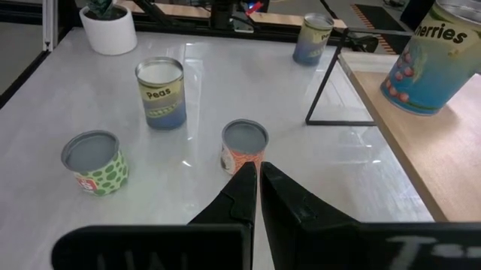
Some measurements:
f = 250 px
The estimated width of the back-row can at (316,29) is 6.3 cm.
The estimated length of the small can at (92,157) is 8.2 cm.
